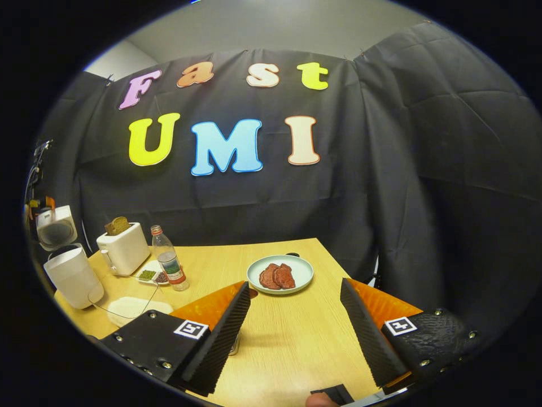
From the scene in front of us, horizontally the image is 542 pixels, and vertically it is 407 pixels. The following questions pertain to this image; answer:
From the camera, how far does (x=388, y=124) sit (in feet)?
2.193

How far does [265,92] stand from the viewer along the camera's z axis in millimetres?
830

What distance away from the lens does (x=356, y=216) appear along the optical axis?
83.0 cm

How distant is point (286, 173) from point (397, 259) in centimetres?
69.9

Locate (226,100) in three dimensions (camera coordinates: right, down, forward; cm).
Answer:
(-25.8, -61.5, 81.5)

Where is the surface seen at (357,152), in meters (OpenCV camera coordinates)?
(0.430, -0.295, 0.826)

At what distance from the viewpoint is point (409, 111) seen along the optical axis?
1.764 ft

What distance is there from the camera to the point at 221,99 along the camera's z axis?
81.1 cm

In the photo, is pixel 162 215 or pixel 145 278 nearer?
pixel 145 278

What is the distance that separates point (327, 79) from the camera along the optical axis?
84.4cm

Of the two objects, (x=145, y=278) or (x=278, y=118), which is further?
(x=278, y=118)

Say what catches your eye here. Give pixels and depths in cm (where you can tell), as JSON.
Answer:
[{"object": "toaster", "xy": [122, 249]}, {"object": "rice cooker", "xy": [72, 271]}, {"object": "wooden table", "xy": [292, 345]}, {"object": "chopstick holder", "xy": [235, 343]}, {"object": "bottle", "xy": [168, 265], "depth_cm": 41.8}]

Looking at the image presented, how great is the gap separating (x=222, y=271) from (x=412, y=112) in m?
1.060

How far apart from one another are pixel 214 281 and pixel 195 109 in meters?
0.916

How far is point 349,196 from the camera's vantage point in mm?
856

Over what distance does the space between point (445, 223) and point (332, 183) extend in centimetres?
59.7

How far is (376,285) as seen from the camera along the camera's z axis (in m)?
0.729
